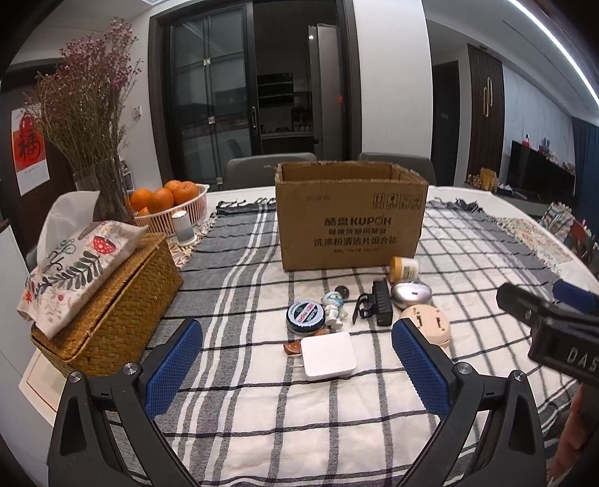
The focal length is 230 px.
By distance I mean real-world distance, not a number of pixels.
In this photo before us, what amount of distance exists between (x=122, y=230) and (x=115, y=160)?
0.223 metres

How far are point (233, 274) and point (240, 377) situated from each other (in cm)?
19.5

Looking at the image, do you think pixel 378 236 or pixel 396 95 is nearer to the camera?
pixel 378 236

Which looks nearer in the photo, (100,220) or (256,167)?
(100,220)

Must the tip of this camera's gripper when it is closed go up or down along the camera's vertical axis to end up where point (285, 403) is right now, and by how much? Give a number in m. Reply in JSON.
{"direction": "down", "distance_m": 0.114}

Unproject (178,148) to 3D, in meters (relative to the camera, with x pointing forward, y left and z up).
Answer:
(1.544, 0.958, 0.857)

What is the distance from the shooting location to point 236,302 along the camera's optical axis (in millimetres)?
325

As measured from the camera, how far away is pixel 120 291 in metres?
0.214

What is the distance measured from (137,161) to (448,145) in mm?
3660

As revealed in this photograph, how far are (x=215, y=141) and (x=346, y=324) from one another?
1726 millimetres

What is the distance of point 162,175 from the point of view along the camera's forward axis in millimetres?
1550

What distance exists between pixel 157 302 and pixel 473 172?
3286 millimetres

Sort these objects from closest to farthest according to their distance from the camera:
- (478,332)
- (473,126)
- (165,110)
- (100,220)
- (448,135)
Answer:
1. (478,332)
2. (100,220)
3. (165,110)
4. (473,126)
5. (448,135)

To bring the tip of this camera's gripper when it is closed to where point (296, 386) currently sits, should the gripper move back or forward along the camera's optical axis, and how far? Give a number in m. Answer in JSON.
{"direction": "forward", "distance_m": 0.083}

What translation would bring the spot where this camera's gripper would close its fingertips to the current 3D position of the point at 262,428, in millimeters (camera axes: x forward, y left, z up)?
(42, 32, -131)

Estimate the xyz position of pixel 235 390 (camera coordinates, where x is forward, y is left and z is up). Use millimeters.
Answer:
(209, 65, -144)

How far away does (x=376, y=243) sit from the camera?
34.9cm

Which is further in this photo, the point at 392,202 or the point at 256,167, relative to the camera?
the point at 256,167

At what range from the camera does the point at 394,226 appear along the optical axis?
333mm

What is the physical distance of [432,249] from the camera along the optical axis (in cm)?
41.4

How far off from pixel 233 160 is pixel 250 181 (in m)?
0.116

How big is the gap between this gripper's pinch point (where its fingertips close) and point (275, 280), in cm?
23.8

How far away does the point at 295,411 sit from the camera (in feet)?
0.616

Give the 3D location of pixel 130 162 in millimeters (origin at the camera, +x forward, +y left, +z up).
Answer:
(1448, 1394, 776)

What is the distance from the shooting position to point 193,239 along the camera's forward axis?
19.29 inches

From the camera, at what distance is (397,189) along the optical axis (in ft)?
0.982

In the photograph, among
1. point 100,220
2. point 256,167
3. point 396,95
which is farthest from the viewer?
point 396,95
